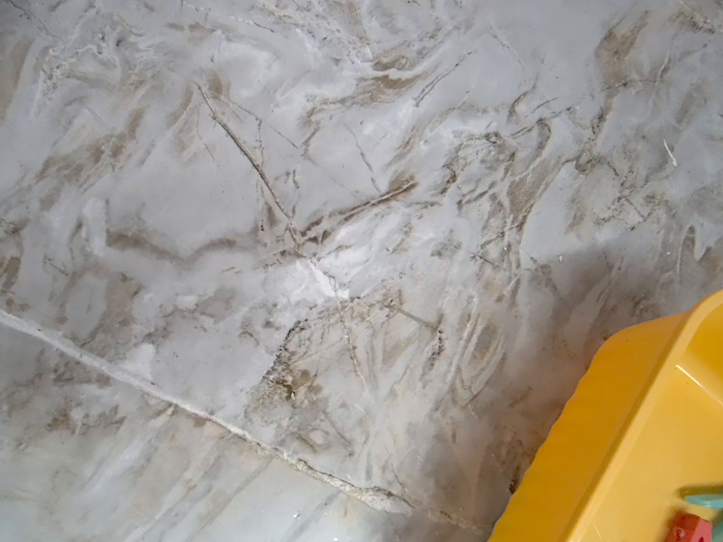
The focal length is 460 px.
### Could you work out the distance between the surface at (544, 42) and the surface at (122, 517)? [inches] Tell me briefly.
Around 14.6 in, point to point.

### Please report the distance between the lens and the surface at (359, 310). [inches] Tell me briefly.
Depth: 10.6 in.

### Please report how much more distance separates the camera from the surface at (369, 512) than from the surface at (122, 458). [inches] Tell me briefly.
Looks like 1.5 in.

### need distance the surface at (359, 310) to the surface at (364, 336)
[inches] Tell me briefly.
Straight line: 0.6 in.

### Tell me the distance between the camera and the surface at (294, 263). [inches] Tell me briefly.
Somewhere near 10.3 in.

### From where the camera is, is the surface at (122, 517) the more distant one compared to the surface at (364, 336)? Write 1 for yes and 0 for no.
0

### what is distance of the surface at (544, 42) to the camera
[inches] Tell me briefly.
About 13.9 in.

